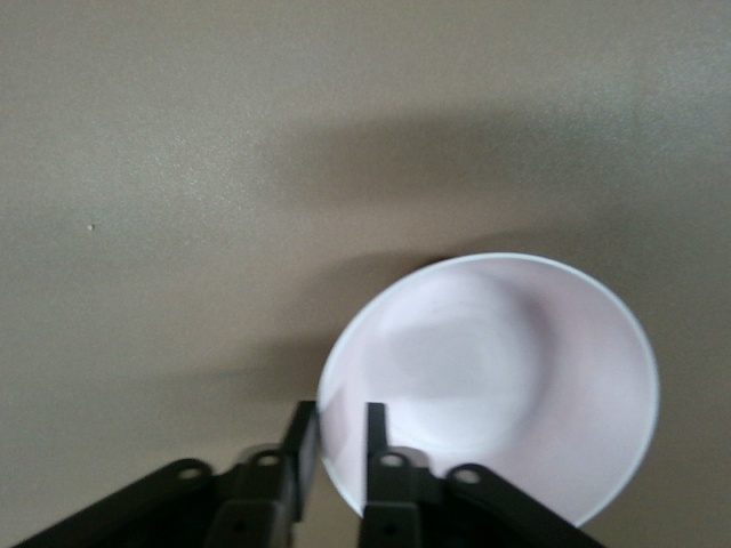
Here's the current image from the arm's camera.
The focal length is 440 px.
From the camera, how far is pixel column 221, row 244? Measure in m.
0.177m.

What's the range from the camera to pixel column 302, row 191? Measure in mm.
173mm.

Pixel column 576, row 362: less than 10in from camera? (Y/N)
Y.

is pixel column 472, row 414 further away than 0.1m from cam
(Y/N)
Y.

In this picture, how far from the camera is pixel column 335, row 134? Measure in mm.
168mm.

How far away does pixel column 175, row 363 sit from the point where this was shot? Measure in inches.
7.4in.

